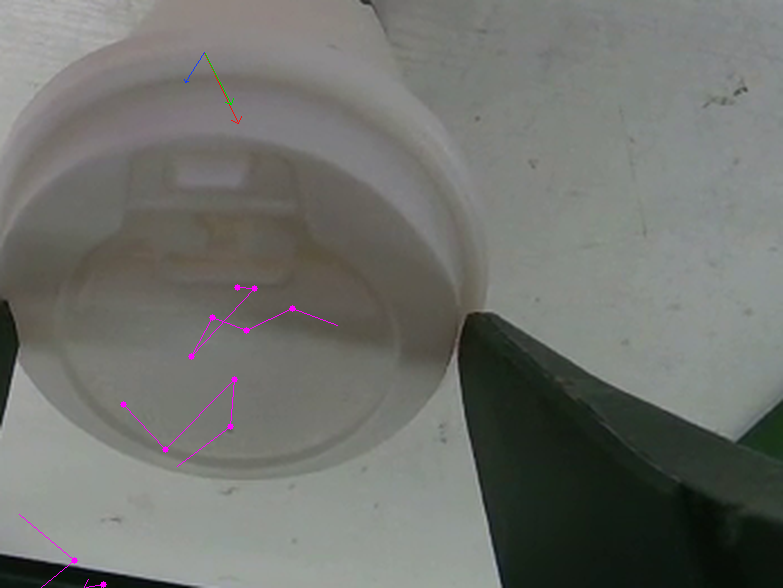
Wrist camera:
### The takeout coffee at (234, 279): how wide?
About 8.3 centimetres, judging by the image.

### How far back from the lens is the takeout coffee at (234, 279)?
It's about 14.5 centimetres away.

